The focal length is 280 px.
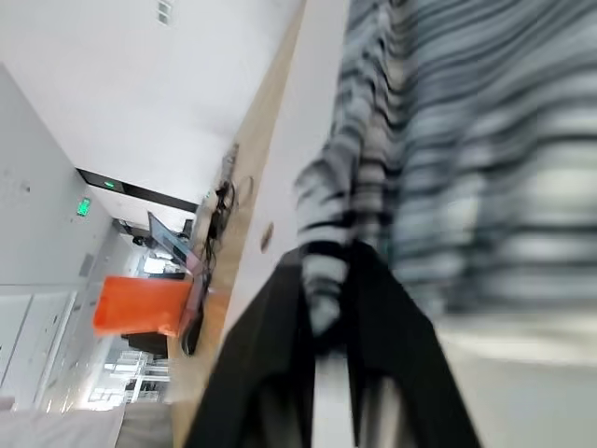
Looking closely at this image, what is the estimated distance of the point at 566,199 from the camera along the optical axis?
0.116m

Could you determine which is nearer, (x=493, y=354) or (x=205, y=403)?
(x=205, y=403)

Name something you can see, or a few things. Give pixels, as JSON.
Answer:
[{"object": "T-shirt", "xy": [467, 141]}]

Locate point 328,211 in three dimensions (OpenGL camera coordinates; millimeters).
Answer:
(5, 8, -78)

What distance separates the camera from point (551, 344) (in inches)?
4.55

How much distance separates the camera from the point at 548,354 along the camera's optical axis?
0.382 ft

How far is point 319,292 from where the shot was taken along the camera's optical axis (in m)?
0.067

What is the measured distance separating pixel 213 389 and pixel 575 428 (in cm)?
13.8

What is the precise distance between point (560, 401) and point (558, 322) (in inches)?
1.24

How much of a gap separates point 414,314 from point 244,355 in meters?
0.037

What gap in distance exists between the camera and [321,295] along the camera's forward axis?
67 mm

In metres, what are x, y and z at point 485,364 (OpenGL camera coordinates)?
(0.081, -0.058, -0.131)

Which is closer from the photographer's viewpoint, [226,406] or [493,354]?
[226,406]

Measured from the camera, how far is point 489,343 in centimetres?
12.8

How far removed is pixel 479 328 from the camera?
0.422ft

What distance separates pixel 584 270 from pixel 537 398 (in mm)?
56

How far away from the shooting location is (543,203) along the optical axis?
12.0 centimetres
